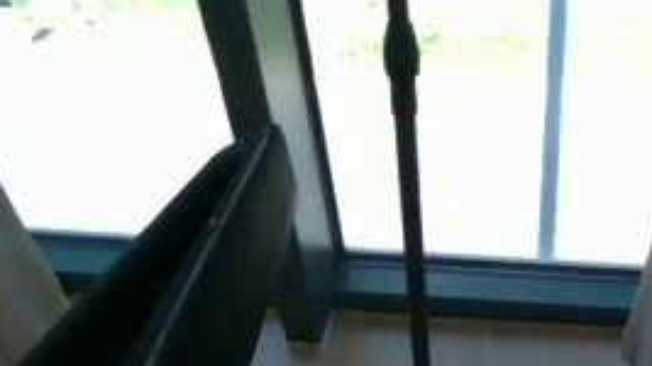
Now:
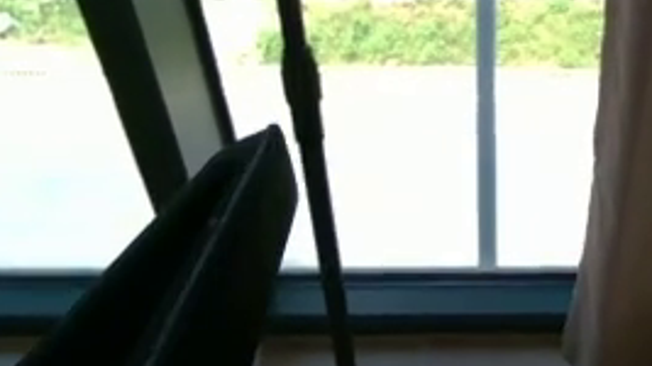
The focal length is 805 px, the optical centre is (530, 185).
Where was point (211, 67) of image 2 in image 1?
[305, 56]
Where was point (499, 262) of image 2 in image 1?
[561, 258]
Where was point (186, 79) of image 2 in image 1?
[284, 66]
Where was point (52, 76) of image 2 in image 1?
[150, 56]
